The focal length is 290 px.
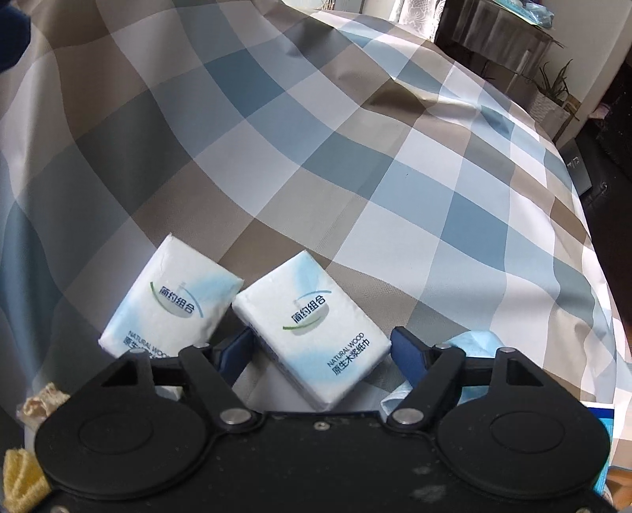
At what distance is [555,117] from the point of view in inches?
23.66

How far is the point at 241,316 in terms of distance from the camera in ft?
0.43

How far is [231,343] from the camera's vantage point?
4.30 inches

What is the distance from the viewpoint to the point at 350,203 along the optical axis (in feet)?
0.72

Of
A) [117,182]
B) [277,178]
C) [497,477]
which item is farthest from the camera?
[277,178]

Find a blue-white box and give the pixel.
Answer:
(608, 423)

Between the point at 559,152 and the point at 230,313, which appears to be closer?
the point at 230,313

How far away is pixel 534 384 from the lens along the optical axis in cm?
6.2

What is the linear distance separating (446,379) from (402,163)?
0.725 feet

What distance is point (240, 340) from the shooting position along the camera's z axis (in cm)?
11.7

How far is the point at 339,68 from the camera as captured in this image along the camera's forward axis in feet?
0.92

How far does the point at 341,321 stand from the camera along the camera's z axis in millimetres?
131

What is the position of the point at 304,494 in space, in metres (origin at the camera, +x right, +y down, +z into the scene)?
(-0.003, 0.038, 0.036)

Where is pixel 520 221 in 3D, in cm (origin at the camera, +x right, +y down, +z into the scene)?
(19.4, -3.8, 24.1)

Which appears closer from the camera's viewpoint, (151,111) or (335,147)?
(151,111)

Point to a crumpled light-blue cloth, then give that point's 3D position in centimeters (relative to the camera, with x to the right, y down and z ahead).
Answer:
[474, 343], at (7.2, 4.0, 12.4)

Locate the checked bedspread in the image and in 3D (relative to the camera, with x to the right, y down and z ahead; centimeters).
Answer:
(316, 158), at (-0.6, -8.5, 23.7)

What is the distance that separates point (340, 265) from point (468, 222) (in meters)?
0.12

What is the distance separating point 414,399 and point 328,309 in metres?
0.07

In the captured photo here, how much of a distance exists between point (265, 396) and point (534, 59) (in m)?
0.86
